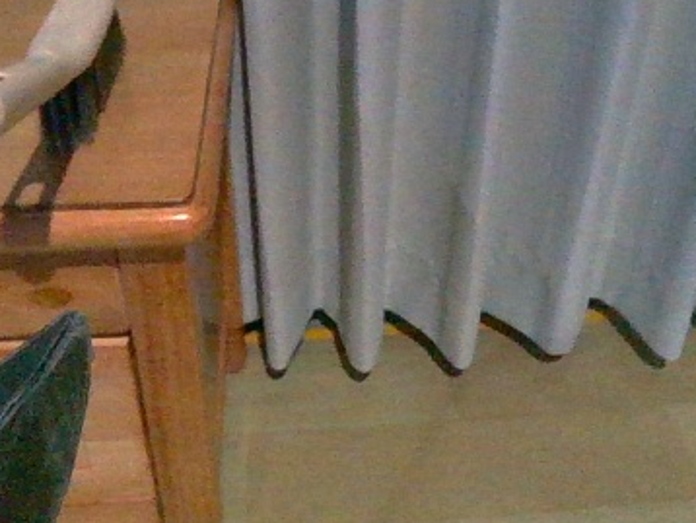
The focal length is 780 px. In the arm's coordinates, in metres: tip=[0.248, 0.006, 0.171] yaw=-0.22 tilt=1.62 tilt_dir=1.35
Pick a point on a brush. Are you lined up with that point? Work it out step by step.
Brush: at (67, 72)
Where the gripper would land if it went straight down: below the image
Offset right in the image ≈ -0.154 m
Offset up in the image ≈ 0.304 m
Image right, in the arm's axes = (cos(yaw), sin(yaw)) = (cos(-0.22), sin(-0.22)) = (0.976, -0.218)
Image up, in the arm's axes = (-sin(yaw), cos(yaw)) = (0.218, 0.976)
Move = offset right * image right + offset up * image up = -0.154 * (0.976, -0.218) + 0.304 * (0.218, 0.976) = (-0.084, 0.330) m
New position = tip + move = (0.248, 0.006) + (-0.084, 0.330) = (0.164, 0.336) m
Length of the move = sqrt((-0.084)^2 + 0.330^2) = 0.341 m
Lined up (within 0.02 m)? 0.341 >= 0.02, so no
